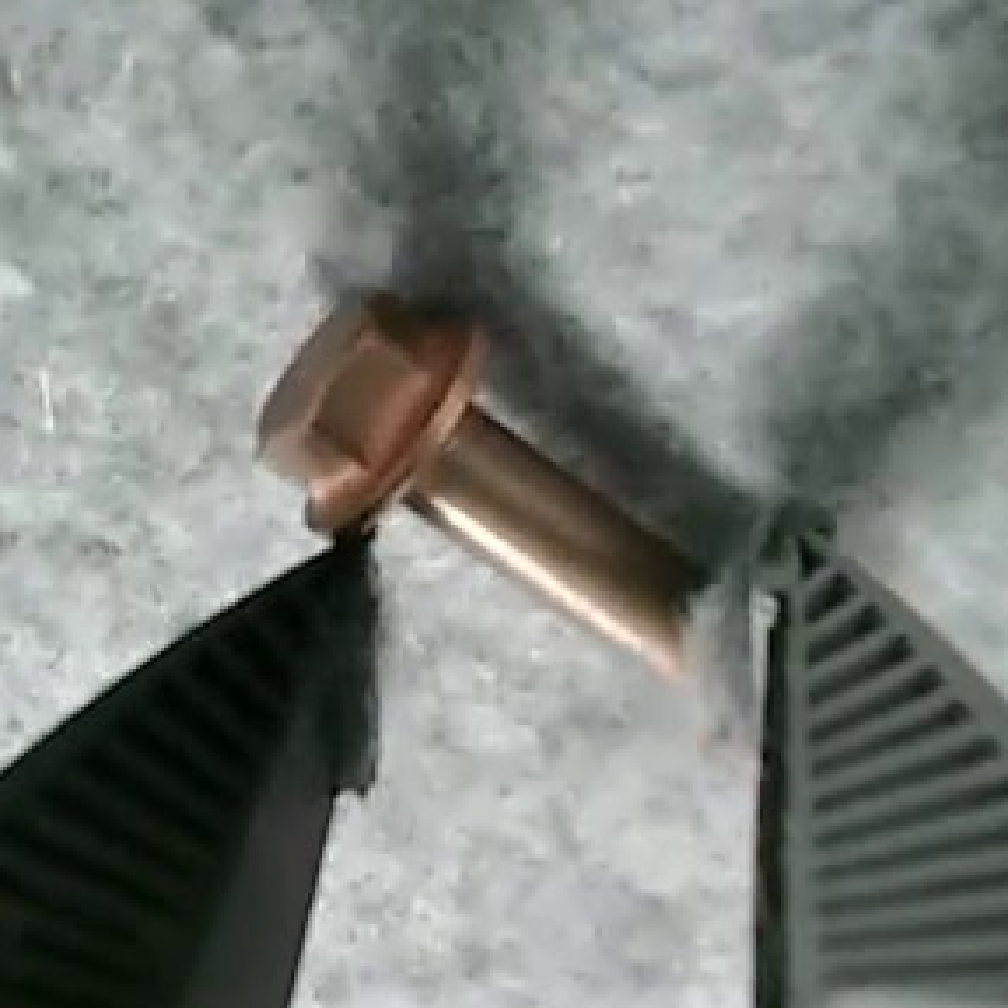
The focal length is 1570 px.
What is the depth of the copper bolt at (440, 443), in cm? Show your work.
Actual size ≈ 3.2 cm
Edges: (282, 379), (652, 530)
Size in the image = sqrt((652 - 282)^2 + (530 - 379)^2) = 400 px
Depth = focal length * actual size / size in the image = 1570 * 3.2 / 400 = 12.6 cm
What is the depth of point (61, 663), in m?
0.157
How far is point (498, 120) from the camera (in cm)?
11.0
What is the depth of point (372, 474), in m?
0.113
